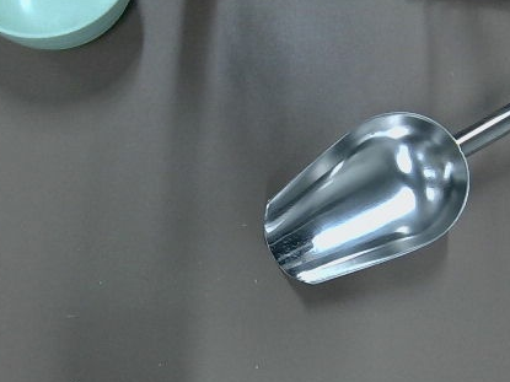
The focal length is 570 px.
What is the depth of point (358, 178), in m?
0.406
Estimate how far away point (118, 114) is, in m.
0.441
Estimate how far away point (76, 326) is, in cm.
41.8
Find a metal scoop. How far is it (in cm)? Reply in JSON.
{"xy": [386, 189], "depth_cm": 40.6}
